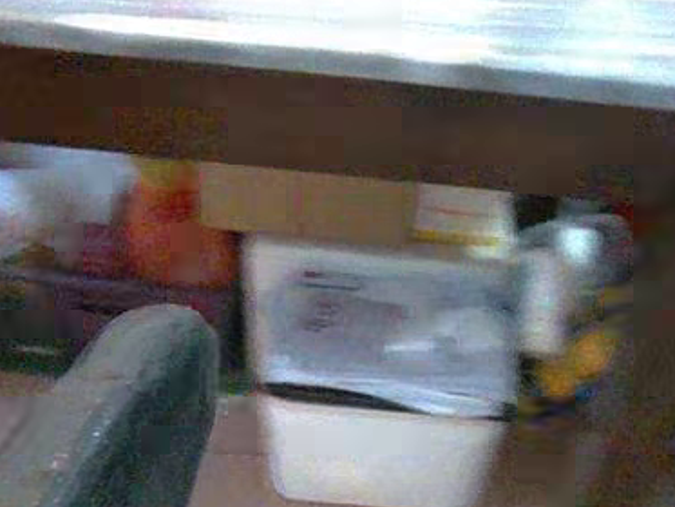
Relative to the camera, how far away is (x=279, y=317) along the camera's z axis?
0.919 metres

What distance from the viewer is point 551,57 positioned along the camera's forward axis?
1.396 ft

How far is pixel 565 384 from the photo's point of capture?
3.166 ft

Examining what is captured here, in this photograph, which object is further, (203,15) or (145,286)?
(145,286)

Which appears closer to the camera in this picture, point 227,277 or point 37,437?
point 37,437

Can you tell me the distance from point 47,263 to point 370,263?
470 millimetres

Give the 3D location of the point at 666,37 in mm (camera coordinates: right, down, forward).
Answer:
(221, -146, 487)

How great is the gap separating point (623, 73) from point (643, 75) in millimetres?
12

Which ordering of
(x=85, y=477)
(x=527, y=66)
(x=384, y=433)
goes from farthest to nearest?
(x=384, y=433), (x=527, y=66), (x=85, y=477)

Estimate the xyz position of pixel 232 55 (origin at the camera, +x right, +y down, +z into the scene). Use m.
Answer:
(-0.055, -0.105, 0.409)

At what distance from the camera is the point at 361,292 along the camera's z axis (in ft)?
3.182

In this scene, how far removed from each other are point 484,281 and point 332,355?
0.242m

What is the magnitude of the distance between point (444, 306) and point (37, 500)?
90.9 cm

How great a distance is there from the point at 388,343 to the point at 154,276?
0.356 meters

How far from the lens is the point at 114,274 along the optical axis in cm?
107.1

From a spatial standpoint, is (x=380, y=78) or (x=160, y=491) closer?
(x=160, y=491)

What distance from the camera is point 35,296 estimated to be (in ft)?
3.586

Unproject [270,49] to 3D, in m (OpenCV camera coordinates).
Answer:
(-0.035, -0.108, 0.407)

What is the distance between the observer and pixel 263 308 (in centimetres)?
93.3

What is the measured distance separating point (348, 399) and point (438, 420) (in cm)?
11.0

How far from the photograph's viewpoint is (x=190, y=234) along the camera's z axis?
100.5 centimetres

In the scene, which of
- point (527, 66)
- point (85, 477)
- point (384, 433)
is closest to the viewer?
point (85, 477)

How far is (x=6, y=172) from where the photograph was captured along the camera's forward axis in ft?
3.557
